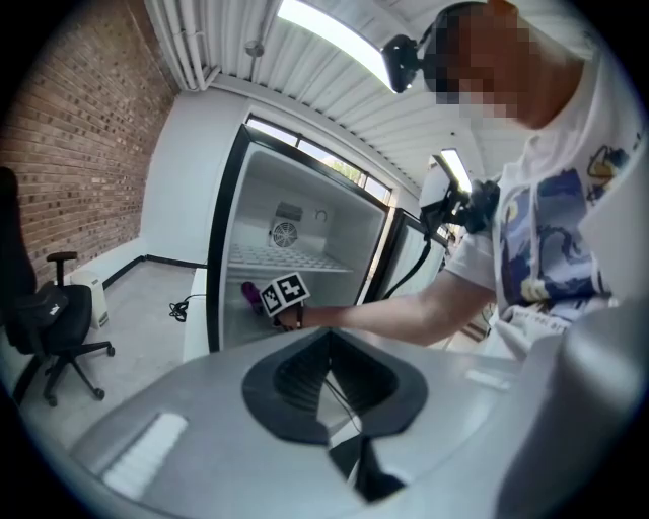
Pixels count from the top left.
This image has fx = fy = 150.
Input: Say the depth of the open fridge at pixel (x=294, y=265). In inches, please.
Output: I'd estimate 13.4 inches.
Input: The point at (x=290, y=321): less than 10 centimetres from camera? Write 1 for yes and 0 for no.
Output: 0
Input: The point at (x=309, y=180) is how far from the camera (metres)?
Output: Approximately 0.267 metres.
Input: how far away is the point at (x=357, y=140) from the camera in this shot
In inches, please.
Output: Around 90.9 inches.
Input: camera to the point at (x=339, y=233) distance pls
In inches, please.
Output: 19.7 inches or so.
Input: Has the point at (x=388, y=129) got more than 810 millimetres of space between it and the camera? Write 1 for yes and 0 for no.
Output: 1
